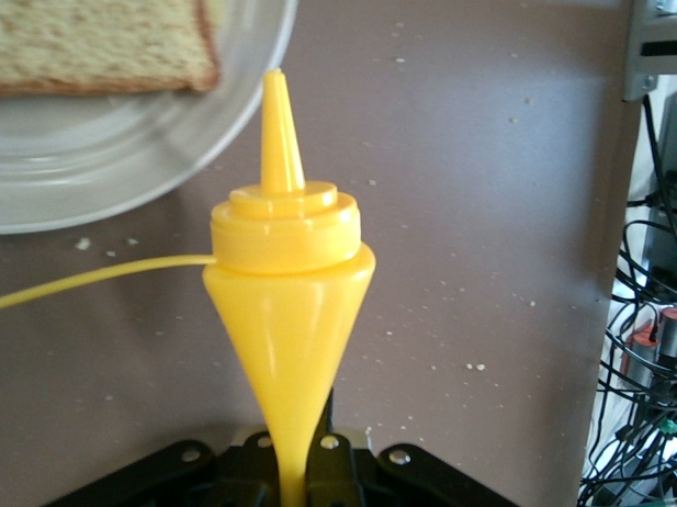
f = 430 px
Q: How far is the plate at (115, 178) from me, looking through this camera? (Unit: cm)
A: 15.9
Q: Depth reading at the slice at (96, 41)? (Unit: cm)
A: 13.9
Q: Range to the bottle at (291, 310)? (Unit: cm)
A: 10.4
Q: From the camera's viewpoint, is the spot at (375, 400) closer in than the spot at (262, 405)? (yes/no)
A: No
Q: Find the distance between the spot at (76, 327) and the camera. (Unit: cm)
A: 18.6
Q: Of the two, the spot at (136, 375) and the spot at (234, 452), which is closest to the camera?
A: spot at (234, 452)
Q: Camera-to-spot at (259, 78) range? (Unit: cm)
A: 16.9
